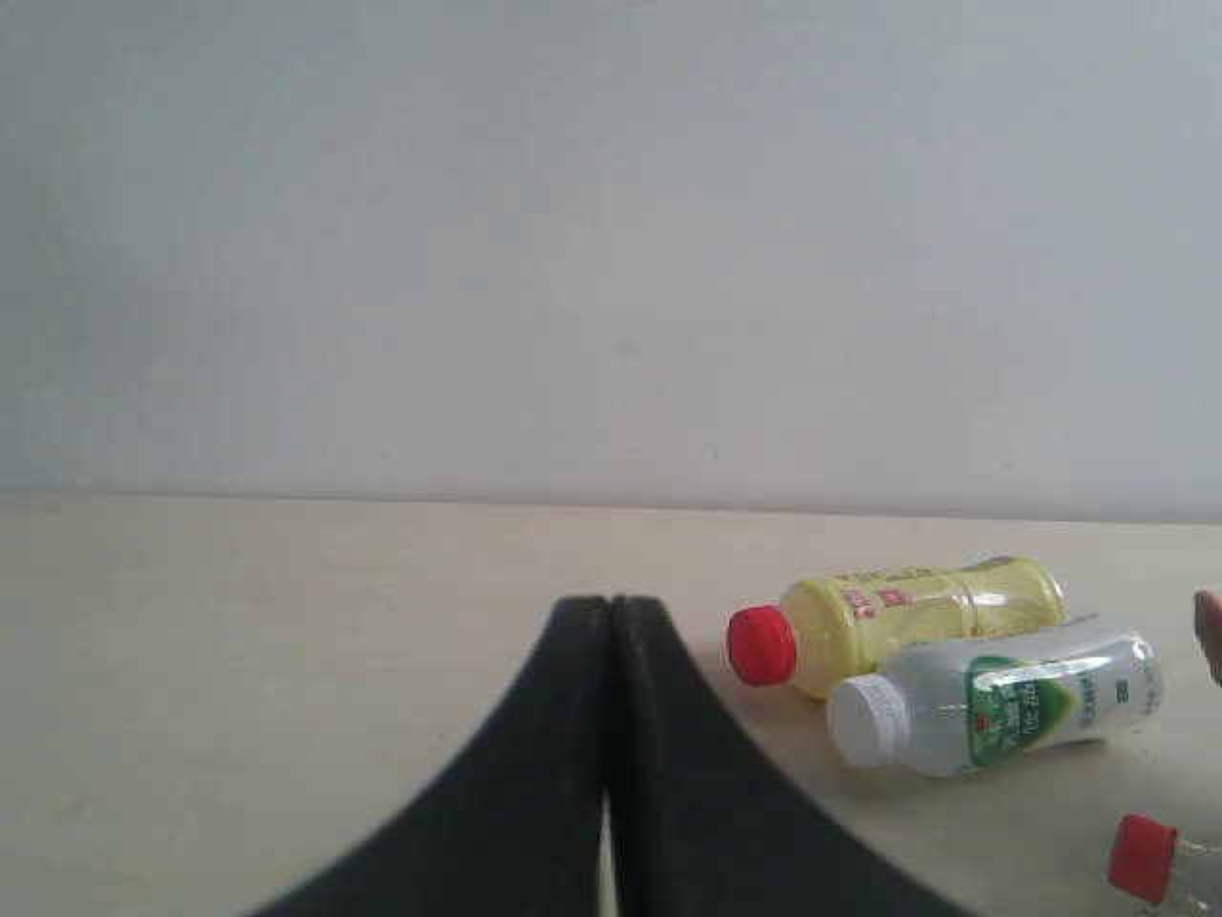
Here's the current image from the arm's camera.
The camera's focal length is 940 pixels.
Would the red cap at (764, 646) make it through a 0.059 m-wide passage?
Yes
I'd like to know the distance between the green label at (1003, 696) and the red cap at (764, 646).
0.114 m
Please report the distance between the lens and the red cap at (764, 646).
0.489 m
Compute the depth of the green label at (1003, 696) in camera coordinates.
0.444 m
